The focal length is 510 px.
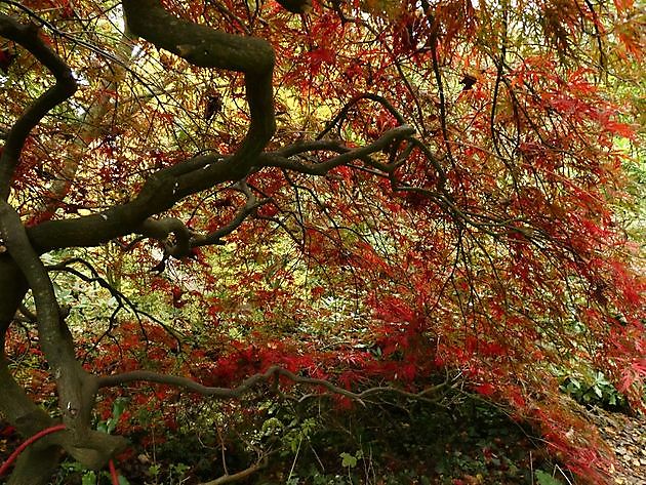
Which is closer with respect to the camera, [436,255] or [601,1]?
[601,1]

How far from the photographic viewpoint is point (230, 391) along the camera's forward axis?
1.51 m

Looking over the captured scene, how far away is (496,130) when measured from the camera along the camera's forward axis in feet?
7.58

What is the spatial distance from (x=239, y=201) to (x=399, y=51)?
65.1 inches

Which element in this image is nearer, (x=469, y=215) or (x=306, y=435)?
(x=469, y=215)

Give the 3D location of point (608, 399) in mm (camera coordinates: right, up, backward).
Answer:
(2664, -1463, -4734)

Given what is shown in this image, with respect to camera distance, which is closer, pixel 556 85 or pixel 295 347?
pixel 556 85

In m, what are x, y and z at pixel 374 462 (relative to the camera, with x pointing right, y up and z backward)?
(0.36, -1.54, -3.55)

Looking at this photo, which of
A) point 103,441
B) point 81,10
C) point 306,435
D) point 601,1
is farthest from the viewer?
point 306,435

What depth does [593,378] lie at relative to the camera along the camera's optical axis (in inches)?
175

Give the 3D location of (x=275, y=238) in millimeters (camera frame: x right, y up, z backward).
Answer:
(-396, 34, -4215)

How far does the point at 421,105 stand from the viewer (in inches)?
102

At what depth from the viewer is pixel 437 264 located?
10.1 ft

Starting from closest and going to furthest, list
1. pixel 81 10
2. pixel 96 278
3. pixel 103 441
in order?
pixel 103 441, pixel 96 278, pixel 81 10

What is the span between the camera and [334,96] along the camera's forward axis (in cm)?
274

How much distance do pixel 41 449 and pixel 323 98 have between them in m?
2.02

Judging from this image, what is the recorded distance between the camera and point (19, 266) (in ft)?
4.49

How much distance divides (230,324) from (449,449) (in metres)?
1.98

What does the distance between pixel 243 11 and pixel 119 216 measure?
1.56m

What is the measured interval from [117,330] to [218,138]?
5.84ft

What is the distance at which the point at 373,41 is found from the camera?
2.18 meters

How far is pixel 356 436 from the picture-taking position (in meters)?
3.71

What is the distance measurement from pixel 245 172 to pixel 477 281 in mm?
1690
